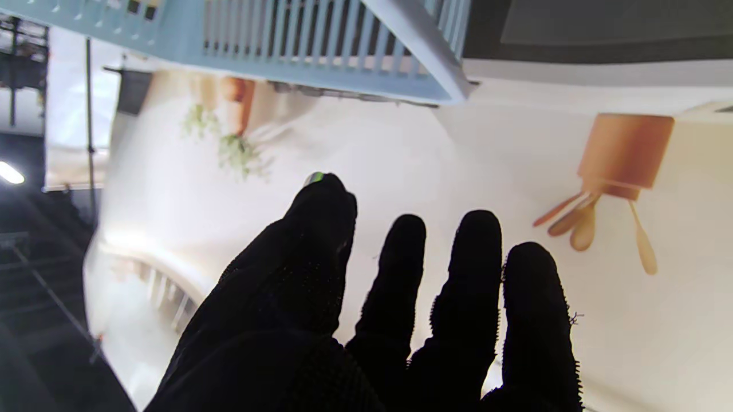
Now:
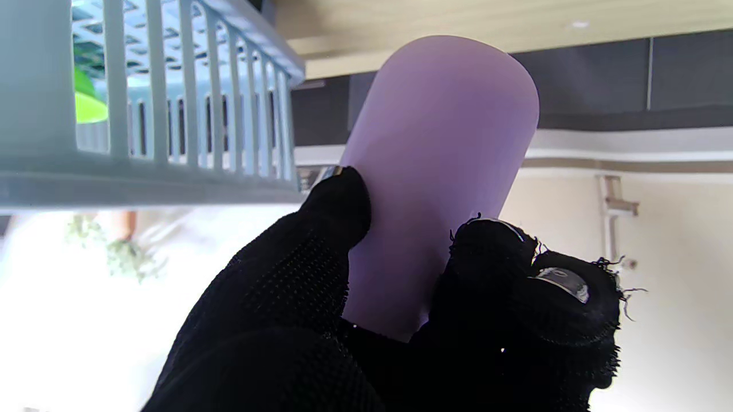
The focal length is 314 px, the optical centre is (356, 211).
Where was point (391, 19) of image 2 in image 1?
out of view
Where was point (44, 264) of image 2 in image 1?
[168, 145]
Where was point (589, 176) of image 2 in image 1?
out of view
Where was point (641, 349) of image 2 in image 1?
out of view
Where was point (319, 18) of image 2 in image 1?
out of view
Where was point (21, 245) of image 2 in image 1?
[151, 126]
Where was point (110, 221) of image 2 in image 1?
[226, 115]
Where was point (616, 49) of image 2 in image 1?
out of view
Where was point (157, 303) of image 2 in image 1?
[257, 199]
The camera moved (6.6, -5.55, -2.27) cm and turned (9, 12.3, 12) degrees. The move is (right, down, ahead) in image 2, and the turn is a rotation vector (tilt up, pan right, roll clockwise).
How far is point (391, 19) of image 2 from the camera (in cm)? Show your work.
Same point in image 1: out of view, so can't triangulate
Estimated depth: about 31.5 cm
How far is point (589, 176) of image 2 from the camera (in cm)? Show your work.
Same point in image 1: out of view, so can't triangulate
Estimated depth: about 35.9 cm
